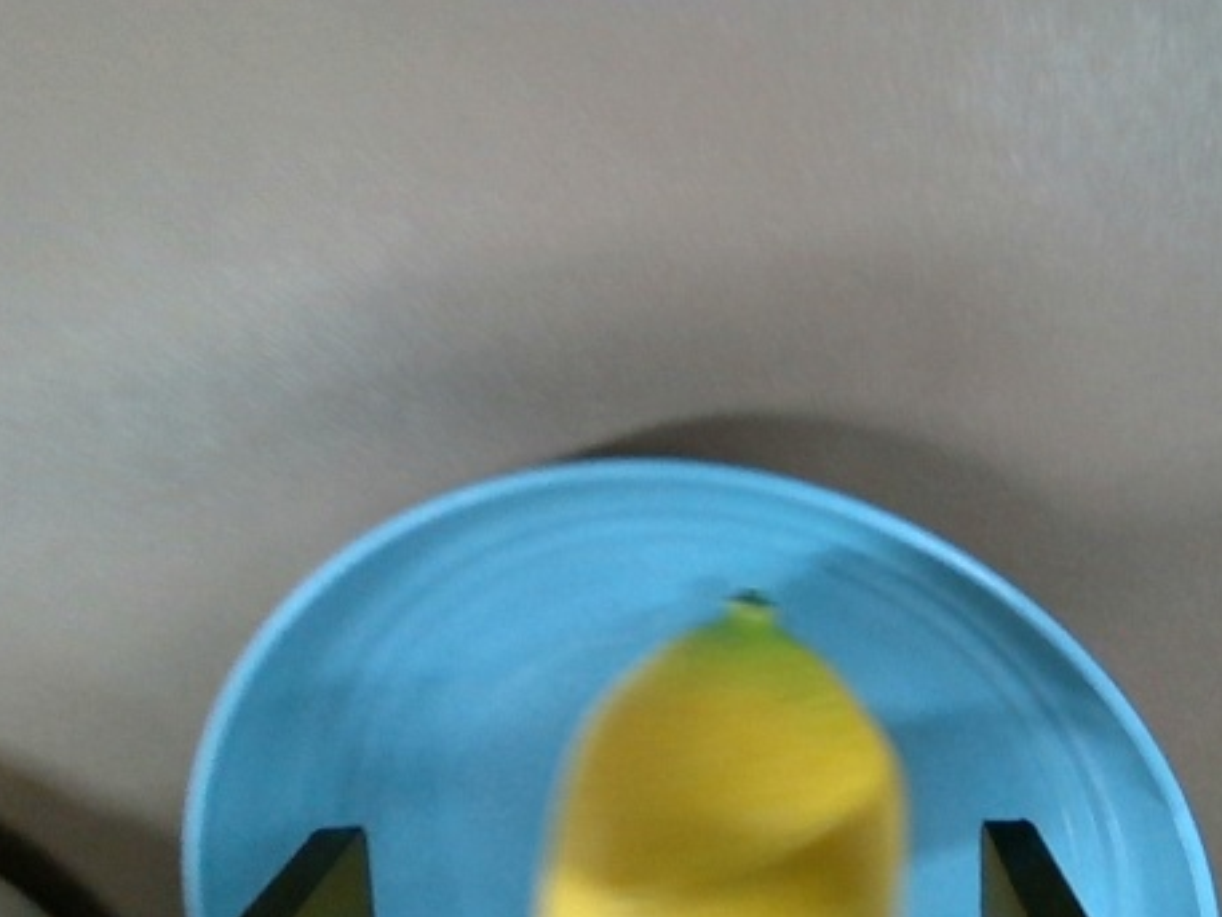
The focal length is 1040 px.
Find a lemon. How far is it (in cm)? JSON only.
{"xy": [728, 859], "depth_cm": 16.0}
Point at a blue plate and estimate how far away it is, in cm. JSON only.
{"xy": [421, 696], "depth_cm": 21.7}
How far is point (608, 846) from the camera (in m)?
0.16
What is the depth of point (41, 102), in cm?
21.1
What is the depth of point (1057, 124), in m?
0.18
